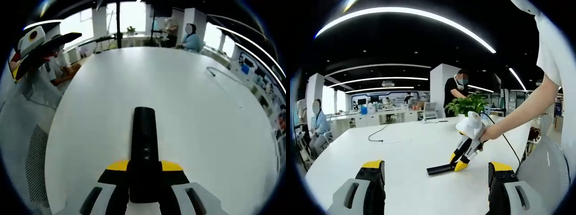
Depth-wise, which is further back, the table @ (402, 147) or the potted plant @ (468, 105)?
I think the potted plant.
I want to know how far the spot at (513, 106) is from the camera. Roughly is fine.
4333 mm.
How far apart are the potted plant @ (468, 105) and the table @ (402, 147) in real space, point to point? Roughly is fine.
Roughly 596 mm in a straight line.
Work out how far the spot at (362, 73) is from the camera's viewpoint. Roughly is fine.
Approximately 3014 mm.
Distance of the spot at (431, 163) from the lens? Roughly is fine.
About 350 mm from the camera.
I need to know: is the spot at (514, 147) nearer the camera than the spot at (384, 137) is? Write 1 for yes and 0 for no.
1
